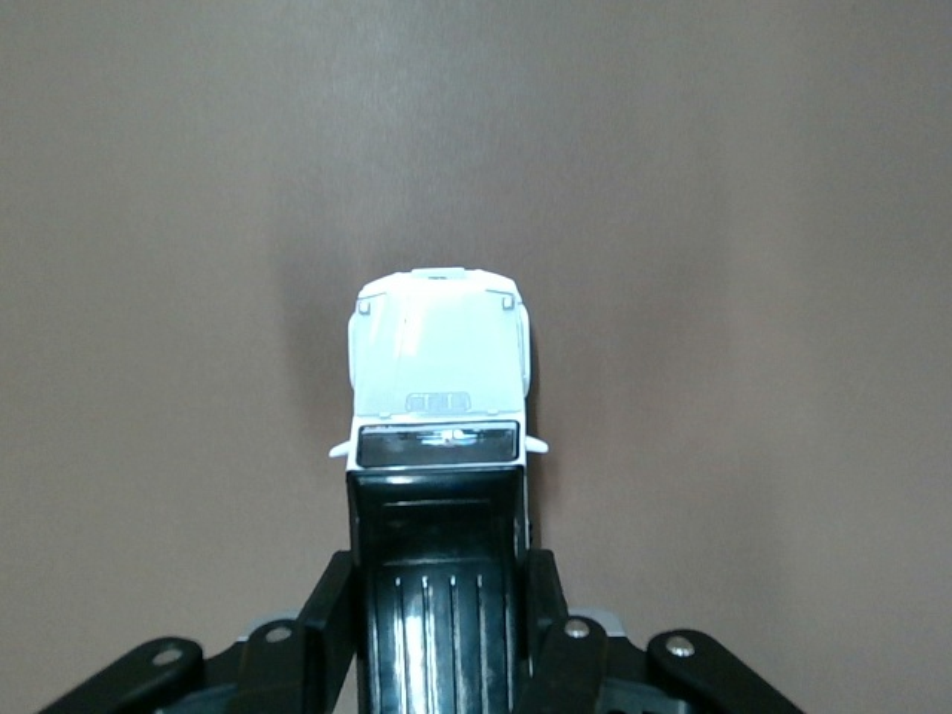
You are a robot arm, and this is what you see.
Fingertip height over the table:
2.2 cm
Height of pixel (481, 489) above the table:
4.9 cm
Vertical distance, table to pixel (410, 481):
4.9 cm
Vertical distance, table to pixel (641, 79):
0.0 cm
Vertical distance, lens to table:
18.4 cm
